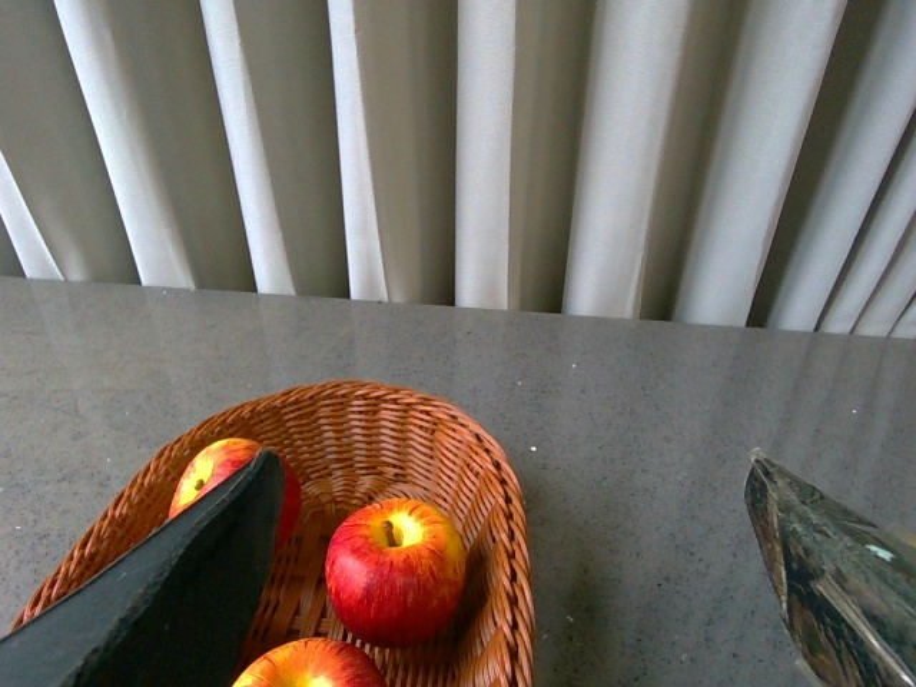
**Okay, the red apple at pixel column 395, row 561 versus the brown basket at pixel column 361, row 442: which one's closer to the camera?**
The red apple.

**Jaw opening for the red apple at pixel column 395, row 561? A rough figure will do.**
7 centimeters.

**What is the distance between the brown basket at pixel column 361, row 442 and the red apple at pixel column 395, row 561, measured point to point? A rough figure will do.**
16 centimeters.

